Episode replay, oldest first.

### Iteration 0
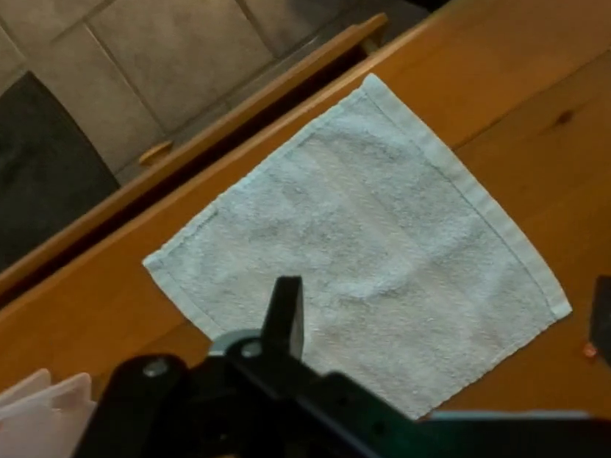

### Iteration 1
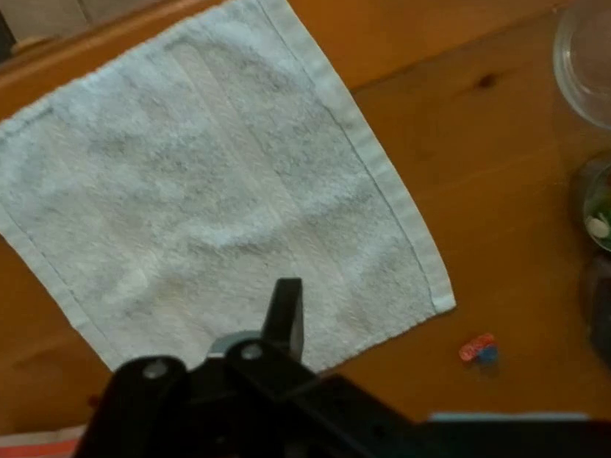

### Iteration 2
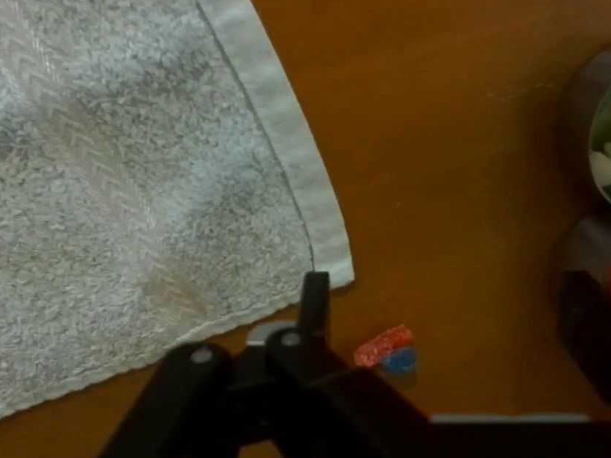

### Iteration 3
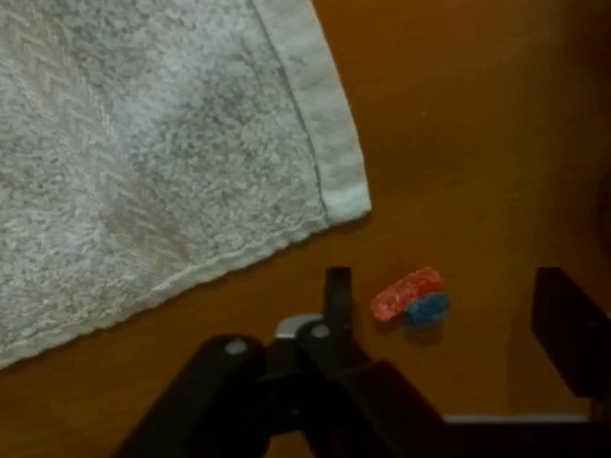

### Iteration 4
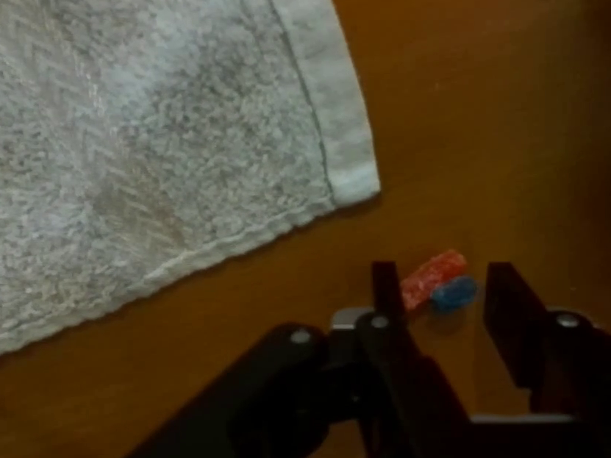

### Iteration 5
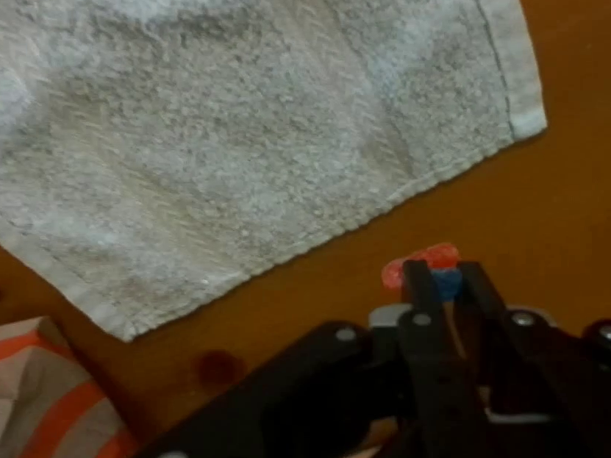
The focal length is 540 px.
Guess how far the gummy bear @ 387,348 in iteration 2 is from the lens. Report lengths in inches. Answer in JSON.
{"estimate_in": 8.7}
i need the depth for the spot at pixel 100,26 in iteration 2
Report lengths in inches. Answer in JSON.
{"estimate_in": 6.9}
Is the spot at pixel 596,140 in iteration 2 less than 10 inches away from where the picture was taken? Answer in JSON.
{"estimate": true}
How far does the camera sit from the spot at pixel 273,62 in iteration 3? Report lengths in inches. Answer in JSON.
{"estimate_in": 6.0}
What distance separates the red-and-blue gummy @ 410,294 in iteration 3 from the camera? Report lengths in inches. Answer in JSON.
{"estimate_in": 7.2}
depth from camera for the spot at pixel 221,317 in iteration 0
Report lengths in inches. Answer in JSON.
{"estimate_in": 16.5}
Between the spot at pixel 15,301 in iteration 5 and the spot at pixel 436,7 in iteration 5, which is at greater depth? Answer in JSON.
{"estimate": "spot at pixel 15,301 in iteration 5"}
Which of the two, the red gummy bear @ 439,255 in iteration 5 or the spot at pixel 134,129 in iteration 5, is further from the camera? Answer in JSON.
{"estimate": "spot at pixel 134,129 in iteration 5"}
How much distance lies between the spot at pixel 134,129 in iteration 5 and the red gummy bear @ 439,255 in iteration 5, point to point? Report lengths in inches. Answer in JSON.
{"estimate_in": 5.0}
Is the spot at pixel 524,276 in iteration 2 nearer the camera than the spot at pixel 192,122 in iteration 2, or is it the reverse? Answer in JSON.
{"estimate": "spot at pixel 192,122 in iteration 2"}
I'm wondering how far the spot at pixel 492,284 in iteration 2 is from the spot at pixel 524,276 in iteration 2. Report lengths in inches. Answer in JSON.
{"estimate_in": 0.5}
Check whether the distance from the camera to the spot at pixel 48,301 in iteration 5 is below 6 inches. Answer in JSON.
{"estimate": false}
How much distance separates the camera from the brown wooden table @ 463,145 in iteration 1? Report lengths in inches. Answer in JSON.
{"estimate_in": 12.9}
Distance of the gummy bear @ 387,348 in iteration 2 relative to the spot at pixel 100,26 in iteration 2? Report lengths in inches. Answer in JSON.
{"estimate_in": 6.2}
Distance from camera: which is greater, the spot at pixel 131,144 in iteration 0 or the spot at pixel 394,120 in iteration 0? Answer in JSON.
{"estimate": "spot at pixel 131,144 in iteration 0"}
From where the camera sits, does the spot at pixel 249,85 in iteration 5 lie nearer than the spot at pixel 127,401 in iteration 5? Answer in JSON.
{"estimate": true}
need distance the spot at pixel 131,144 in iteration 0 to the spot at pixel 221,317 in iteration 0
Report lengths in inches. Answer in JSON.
{"estimate_in": 38.7}
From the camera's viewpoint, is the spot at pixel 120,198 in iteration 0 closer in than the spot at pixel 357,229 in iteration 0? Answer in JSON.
{"estimate": false}
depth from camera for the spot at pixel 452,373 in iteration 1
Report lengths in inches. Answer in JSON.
{"estimate_in": 14.4}
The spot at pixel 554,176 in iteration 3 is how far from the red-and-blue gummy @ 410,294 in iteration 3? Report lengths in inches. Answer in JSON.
{"estimate_in": 2.5}
